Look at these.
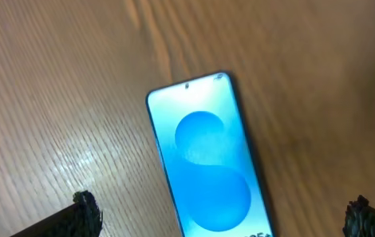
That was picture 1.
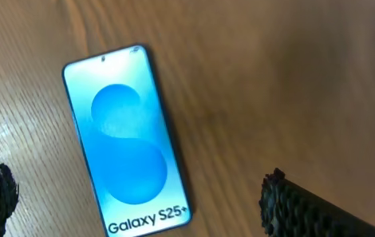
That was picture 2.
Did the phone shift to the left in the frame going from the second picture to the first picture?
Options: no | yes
no
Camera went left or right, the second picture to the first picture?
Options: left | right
left
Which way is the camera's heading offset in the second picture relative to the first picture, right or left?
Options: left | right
right
